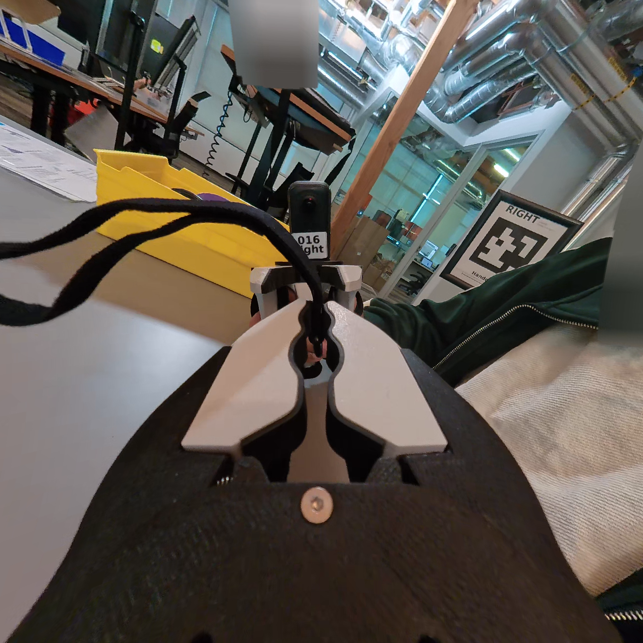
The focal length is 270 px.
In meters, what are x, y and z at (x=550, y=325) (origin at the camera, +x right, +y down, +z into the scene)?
(0.263, 0.004, 0.310)

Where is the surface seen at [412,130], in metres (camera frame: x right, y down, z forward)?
(1.611, -3.380, 4.781)

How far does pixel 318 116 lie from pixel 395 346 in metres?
1.76

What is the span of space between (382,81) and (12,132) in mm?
5198

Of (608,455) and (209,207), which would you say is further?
(608,455)

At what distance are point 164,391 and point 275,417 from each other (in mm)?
196

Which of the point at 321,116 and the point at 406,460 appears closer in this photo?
the point at 406,460

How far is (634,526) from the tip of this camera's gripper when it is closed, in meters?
0.25

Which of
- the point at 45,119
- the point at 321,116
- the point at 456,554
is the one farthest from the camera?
the point at 45,119

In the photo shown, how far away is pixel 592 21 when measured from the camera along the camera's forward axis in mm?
1677

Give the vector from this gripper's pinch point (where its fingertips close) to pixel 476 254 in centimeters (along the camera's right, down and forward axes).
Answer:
(51.2, -21.1, 74.7)

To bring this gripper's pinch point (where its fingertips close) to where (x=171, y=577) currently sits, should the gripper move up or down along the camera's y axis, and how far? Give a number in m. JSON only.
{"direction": "down", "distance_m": 0.049}

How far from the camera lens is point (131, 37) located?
0.91 meters

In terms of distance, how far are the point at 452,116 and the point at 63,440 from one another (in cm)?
448.2

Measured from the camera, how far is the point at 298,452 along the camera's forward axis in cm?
24.2

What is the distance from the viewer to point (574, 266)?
1.057 feet

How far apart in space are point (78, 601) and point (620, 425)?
1.055ft

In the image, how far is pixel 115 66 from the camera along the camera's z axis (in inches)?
35.61

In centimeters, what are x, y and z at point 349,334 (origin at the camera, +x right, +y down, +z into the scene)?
(1.0, 0.5, 10.1)

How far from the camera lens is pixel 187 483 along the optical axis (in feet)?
0.19

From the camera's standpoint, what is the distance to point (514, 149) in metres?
3.30

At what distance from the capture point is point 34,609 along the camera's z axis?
42 millimetres

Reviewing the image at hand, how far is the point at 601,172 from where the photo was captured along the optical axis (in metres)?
2.32

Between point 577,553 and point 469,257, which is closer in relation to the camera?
point 577,553

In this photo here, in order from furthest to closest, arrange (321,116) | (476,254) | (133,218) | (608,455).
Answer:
(321,116)
(476,254)
(133,218)
(608,455)

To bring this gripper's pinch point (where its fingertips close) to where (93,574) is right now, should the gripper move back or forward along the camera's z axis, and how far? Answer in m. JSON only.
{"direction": "back", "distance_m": 0.100}

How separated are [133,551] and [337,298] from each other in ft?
0.64
